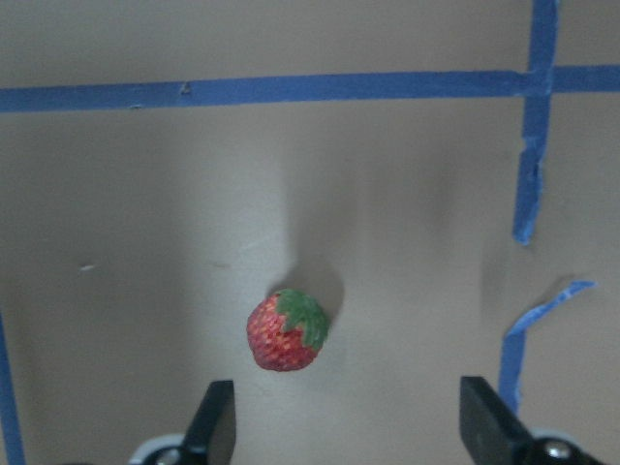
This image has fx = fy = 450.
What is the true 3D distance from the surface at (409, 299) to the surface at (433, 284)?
About 1.2 cm
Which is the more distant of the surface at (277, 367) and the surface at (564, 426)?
The surface at (564, 426)
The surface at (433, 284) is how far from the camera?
About 19.0 cm
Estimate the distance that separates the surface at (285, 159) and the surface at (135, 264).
About 8.1 cm
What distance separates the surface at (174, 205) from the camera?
About 19.1 cm
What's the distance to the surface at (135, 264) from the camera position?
About 19.8 cm
